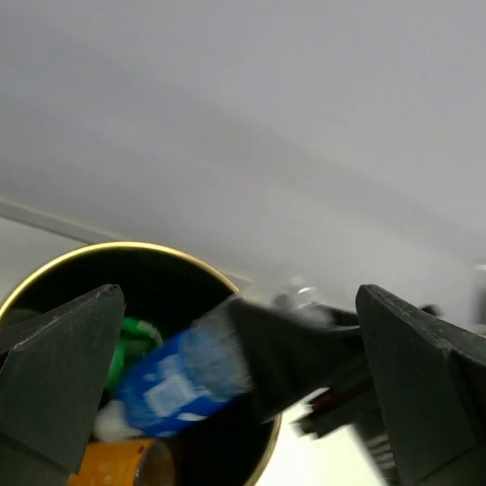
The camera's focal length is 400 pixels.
<question>State the lateral offset of the orange-filled bottle @ (133, 463) with respect to the gripper tips. A rough figure will do. Answer in a sentence.</question>
<answer>To be in line with the orange-filled bottle @ (133, 463), the fingertips should slide 78 mm to the left.</answer>
<question>Give the lateral move that would center the gripper on the blue-labelled bottle @ (182, 382). A rough figure will do. Answer in a sentence.</question>
<answer>Centering the tool tip on the blue-labelled bottle @ (182, 382) calls for a sideways translation of 43 mm to the left.</answer>
<question>How far must you still advance to be level with the blue-labelled bottle @ (182, 382)? A rough figure will do. Answer in a sentence.</question>
<answer>Depth-wise, along the approach, the blue-labelled bottle @ (182, 382) lies in front of the fingers by 18 mm.</answer>
